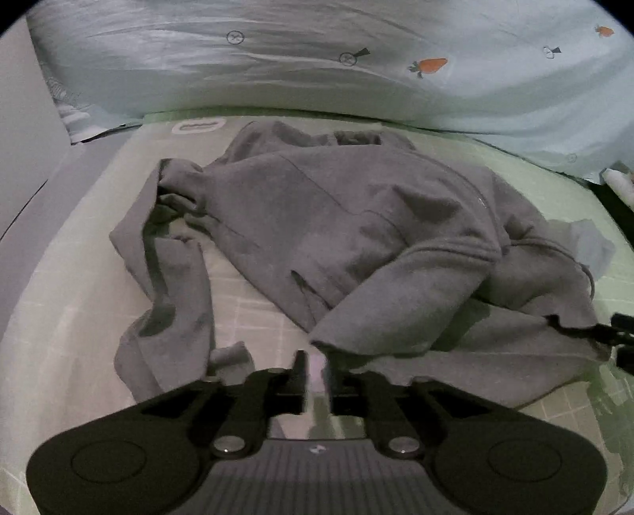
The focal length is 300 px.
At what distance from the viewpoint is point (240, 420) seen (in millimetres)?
70

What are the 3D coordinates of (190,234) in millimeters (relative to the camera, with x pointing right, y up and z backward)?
(-126, 53, -273)

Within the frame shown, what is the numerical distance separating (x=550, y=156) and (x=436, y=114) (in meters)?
0.323

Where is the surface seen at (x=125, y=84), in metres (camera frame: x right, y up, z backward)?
(-0.361, 0.383, -0.373)

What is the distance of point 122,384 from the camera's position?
0.596ft

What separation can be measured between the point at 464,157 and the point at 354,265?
41.3 cm

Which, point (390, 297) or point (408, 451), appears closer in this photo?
point (408, 451)

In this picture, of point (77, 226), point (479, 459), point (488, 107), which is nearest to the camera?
point (479, 459)

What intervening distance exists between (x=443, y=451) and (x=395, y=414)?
20 millimetres

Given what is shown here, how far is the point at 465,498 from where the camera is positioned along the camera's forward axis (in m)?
0.040

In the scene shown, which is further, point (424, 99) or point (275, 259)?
point (424, 99)

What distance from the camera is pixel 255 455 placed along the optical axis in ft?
0.185

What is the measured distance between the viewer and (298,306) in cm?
22.0

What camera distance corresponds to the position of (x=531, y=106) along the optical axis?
403 mm

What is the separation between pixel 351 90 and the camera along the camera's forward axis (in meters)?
0.427

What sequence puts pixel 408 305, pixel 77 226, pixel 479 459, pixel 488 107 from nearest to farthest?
pixel 479 459
pixel 408 305
pixel 77 226
pixel 488 107

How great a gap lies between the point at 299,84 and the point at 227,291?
0.399m

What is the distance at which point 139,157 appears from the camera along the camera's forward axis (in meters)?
0.381

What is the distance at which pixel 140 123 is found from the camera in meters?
0.456

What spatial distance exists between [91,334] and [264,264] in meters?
0.170

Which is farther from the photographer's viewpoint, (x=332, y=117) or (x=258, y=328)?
(x=332, y=117)

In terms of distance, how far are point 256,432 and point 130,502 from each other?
3.6 cm

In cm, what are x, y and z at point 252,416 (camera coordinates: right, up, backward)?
(-1.7, -3.4, -7.2)
